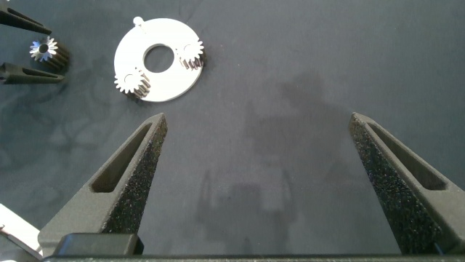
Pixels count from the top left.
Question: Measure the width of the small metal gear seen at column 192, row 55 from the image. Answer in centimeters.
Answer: 3.8 cm

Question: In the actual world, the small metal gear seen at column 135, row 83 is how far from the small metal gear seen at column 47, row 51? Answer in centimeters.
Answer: 15.8 cm

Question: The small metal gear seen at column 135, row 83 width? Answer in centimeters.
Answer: 4.0 cm

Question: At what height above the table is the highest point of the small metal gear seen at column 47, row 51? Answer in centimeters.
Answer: 2.5 cm

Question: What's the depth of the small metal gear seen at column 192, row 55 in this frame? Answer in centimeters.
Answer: 34.1 cm

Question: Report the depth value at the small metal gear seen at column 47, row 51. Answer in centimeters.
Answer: 35.2 cm

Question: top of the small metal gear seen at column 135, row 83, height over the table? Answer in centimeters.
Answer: 3.6 cm

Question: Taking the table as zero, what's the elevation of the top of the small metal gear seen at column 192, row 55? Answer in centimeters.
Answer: 2.3 cm

